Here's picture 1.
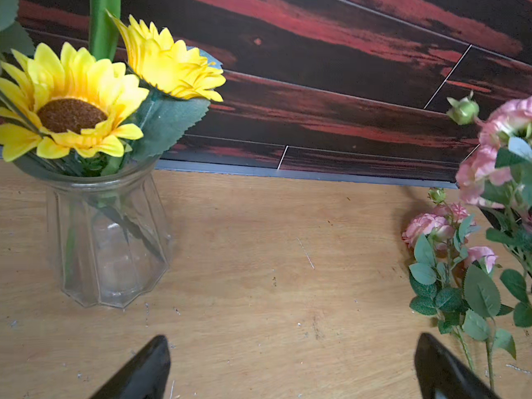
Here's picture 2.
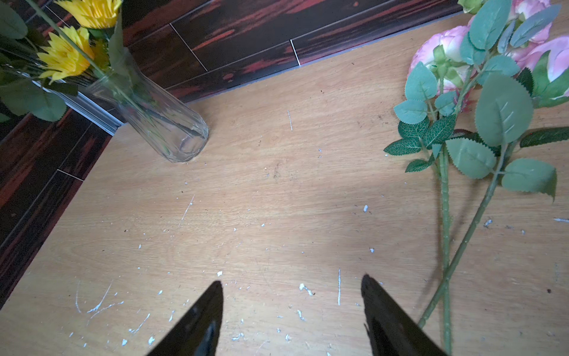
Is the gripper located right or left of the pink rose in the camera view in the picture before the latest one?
Left.
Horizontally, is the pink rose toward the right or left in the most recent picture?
Right.
